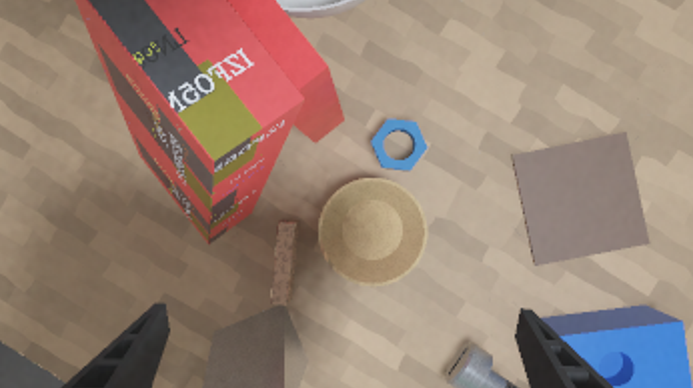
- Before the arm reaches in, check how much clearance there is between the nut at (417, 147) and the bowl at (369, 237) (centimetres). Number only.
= 1.3
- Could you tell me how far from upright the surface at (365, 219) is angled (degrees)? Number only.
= 90
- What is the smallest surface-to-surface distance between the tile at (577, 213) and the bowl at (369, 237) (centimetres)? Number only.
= 8.4
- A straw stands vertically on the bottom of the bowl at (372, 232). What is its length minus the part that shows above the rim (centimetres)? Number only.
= 2.2
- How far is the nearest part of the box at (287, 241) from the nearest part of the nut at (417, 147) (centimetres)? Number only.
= 8.0
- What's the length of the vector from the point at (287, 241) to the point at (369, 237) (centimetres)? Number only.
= 6.7
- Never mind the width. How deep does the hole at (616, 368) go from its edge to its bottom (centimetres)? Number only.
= 1.7
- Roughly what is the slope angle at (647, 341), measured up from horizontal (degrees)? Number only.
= 0
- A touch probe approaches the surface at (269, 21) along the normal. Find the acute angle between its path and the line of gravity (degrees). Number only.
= 0
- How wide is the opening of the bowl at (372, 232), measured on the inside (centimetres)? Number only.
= 7.9
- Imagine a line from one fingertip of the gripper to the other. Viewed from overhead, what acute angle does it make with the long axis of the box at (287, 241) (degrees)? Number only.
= 85
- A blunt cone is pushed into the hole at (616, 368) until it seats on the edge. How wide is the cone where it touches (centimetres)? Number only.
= 2.5
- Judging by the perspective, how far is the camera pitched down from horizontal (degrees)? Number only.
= 88
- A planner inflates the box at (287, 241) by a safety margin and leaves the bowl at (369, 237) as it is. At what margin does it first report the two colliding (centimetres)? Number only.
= 1.8
